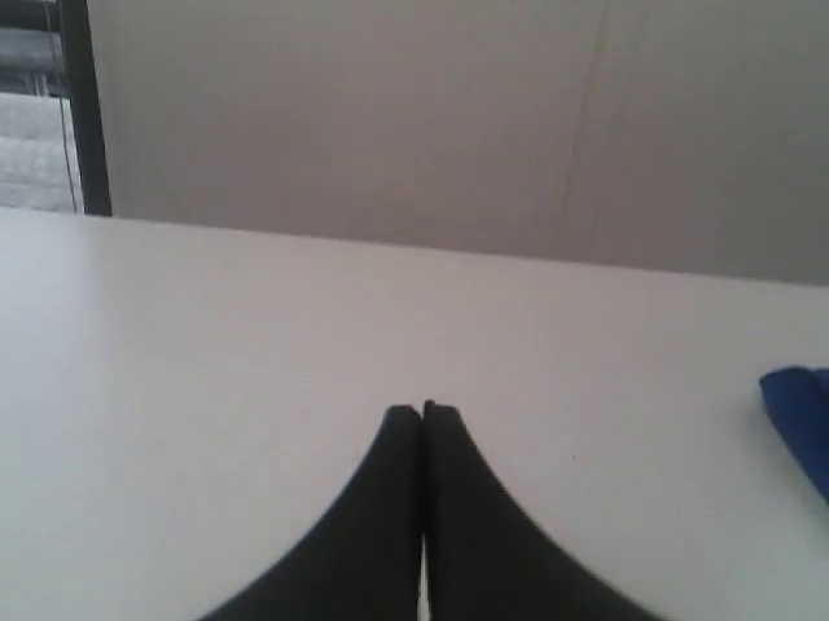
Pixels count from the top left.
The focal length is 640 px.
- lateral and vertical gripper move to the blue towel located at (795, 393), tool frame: 26.9 cm to the right and 16.1 cm down
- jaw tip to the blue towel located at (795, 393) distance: 43.2 cm
